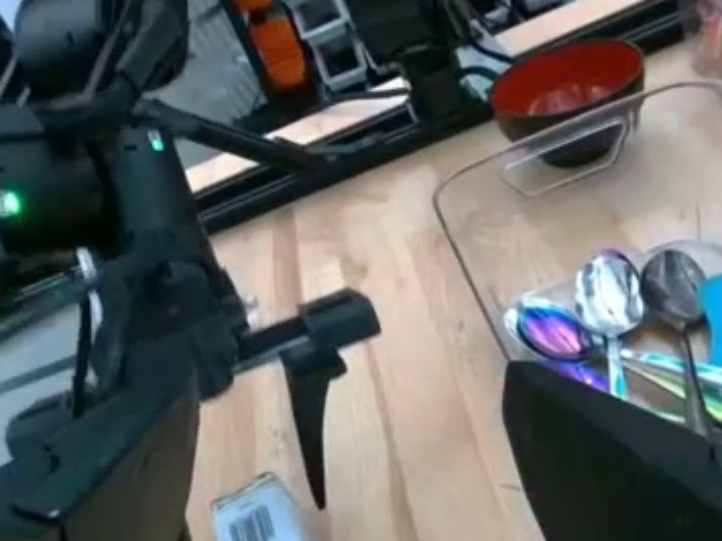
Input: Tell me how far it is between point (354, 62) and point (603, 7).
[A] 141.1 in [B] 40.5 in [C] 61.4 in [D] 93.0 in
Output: [C]
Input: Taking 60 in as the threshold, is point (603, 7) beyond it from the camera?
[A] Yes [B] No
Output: [B]
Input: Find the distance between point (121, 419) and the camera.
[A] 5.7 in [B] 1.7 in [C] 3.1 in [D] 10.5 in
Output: [C]
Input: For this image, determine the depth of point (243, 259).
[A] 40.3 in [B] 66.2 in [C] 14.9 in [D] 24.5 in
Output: [D]
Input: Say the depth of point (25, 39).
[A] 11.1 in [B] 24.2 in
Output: [A]
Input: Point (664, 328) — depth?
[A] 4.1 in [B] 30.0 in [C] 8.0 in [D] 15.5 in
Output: [D]
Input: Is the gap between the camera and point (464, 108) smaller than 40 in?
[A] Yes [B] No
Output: [A]
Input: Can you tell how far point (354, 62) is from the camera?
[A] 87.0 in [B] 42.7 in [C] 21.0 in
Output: [A]
